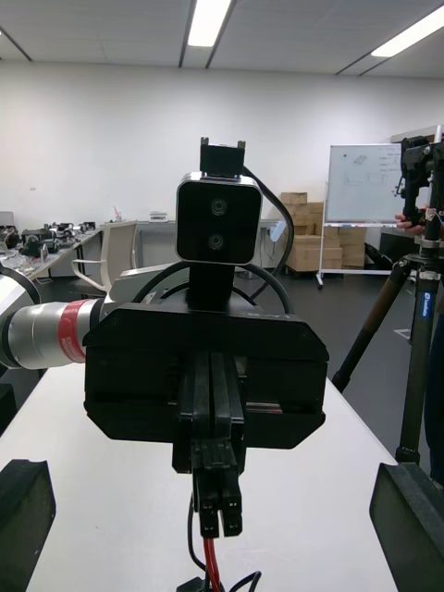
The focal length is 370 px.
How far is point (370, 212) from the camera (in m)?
4.397
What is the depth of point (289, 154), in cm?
497.0
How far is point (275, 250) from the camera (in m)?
5.414
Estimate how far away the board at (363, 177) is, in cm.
426.7
